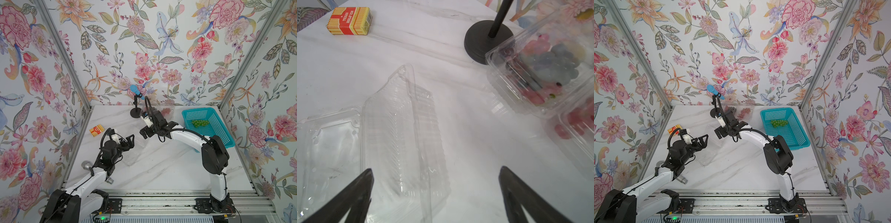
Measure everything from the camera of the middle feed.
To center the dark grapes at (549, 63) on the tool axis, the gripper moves 17.8 centimetres right and 5.7 centimetres up.
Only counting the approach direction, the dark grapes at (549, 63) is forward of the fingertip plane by 14.0 centimetres.
